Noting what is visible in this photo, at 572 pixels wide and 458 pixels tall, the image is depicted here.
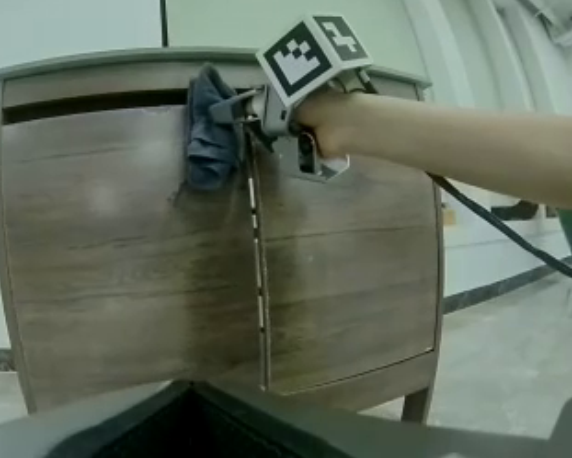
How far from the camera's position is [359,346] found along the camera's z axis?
46.1 centimetres

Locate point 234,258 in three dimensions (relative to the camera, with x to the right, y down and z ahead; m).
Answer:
(-0.070, 0.041, 0.380)

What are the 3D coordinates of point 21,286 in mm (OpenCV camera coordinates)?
(-339, 74, 246)

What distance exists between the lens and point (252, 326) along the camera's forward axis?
388mm

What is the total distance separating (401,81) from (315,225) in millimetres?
343

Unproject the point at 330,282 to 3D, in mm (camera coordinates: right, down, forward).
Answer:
(69, 81, 439)

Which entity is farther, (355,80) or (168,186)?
(168,186)

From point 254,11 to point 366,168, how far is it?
115.6cm

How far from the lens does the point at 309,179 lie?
319 millimetres

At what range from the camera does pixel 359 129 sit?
0.273m

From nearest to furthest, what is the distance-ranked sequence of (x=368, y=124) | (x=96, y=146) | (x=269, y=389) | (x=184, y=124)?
(x=368, y=124) → (x=96, y=146) → (x=184, y=124) → (x=269, y=389)

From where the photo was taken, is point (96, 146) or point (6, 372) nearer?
point (96, 146)

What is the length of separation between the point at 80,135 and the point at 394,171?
50.0 centimetres

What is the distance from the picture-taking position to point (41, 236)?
0.263 meters

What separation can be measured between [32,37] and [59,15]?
0.137 meters

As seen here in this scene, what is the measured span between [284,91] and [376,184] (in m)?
0.274

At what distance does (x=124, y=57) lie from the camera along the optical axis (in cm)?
31.4

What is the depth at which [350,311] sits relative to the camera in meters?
0.453

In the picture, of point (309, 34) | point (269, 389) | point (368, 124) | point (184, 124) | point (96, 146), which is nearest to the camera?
point (309, 34)

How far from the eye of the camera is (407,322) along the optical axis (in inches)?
19.87

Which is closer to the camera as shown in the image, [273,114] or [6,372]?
[273,114]

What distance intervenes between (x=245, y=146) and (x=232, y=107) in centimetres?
7.8

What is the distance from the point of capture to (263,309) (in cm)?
39.6
